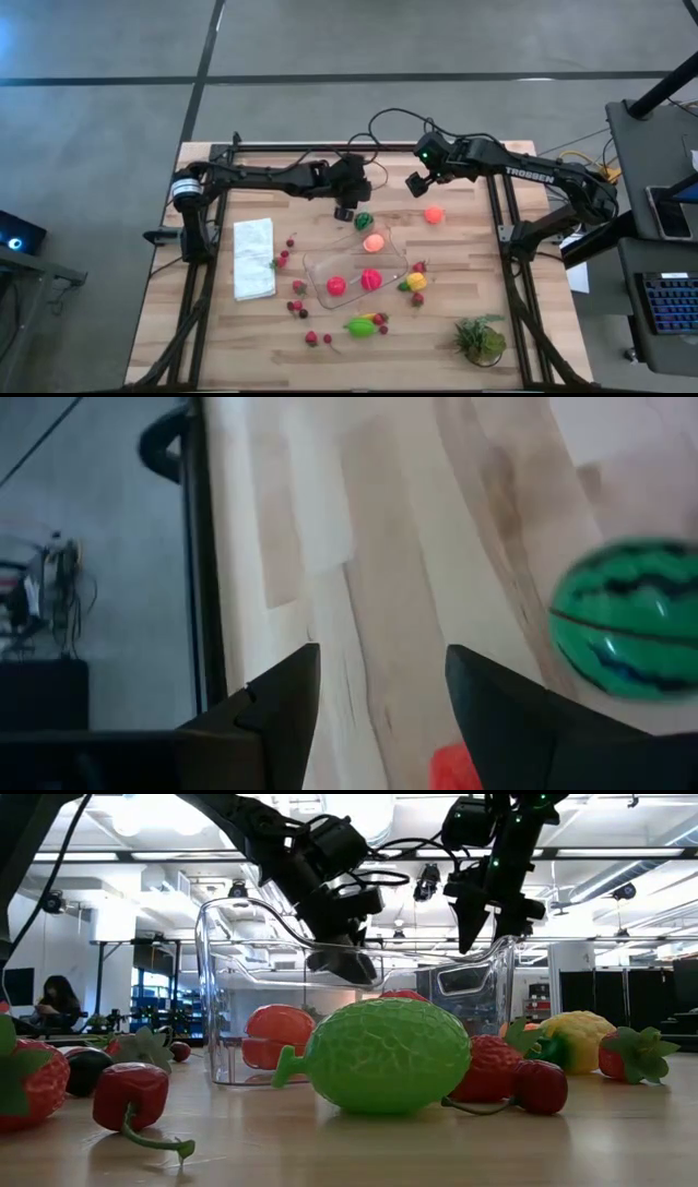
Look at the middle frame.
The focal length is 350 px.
Relative to the gripper, the red strawberry at pixel 457,767 is on the right.
Relative to the gripper's fingertips, the striped melon at pixel 626,633 is positioned 0.086m to the right, 0.002m up and 0.014m forward.
Ignoring sideways offset, the red strawberry at pixel 457,767 is ahead of the fingertips along the tool axis by 0.028m.
